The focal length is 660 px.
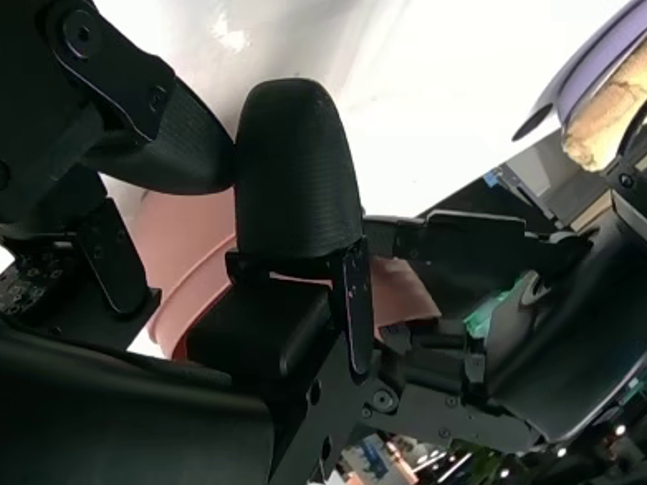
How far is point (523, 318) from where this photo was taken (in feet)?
0.841

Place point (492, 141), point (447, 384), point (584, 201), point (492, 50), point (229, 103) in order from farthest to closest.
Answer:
point (584, 201) > point (492, 141) > point (492, 50) > point (229, 103) > point (447, 384)

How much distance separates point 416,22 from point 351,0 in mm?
77

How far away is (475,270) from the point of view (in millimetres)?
275

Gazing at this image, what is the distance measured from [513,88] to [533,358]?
0.414 metres

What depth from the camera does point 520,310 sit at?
26.3cm

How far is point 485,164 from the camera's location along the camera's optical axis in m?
0.775

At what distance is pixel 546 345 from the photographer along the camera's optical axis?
0.243 m

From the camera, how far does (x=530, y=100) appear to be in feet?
2.182

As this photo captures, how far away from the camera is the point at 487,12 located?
0.426 m

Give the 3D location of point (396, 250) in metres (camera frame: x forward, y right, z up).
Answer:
(0.282, 0.031, -0.004)

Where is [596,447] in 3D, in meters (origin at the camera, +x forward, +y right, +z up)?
(4.763, 1.953, -1.472)

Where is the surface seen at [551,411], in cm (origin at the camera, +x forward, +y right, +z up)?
(24.0, 8.2, -6.1)

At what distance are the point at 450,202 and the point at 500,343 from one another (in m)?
0.868

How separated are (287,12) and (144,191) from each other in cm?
11.0

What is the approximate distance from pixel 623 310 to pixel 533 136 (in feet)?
2.005

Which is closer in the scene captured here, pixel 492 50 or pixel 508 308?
pixel 508 308

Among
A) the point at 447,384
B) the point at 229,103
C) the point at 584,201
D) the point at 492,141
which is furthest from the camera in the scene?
the point at 584,201

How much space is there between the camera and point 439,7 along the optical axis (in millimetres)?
375

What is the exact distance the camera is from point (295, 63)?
0.321m

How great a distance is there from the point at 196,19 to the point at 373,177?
0.329m
